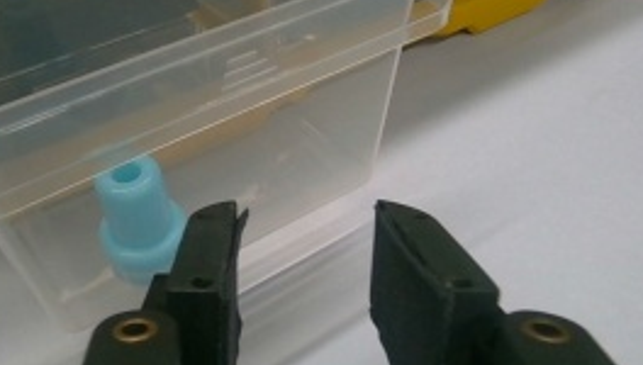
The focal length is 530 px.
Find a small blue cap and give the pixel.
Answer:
[137, 220]

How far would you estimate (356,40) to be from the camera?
0.400 feet

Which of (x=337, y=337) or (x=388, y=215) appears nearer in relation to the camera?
(x=388, y=215)

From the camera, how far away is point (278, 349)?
16.8cm

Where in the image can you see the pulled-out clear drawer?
(161, 81)

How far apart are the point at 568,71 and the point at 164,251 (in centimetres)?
23.0

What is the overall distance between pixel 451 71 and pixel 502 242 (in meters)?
0.108

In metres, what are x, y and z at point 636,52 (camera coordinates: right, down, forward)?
(0.161, -0.067, 0.301)

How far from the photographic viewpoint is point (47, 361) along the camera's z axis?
0.158m

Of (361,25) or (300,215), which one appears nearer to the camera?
(361,25)

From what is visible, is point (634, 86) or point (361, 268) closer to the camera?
point (361, 268)

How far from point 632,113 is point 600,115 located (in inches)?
0.58

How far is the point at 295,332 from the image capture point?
0.173 metres

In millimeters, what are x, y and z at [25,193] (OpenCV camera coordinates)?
(-53, 2, 89)

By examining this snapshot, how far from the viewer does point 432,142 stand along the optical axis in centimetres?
24.3

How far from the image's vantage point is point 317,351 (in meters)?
0.169

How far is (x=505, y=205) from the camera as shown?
0.219 meters

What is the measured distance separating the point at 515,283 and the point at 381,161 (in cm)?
7.3

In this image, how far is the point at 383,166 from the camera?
0.230 meters
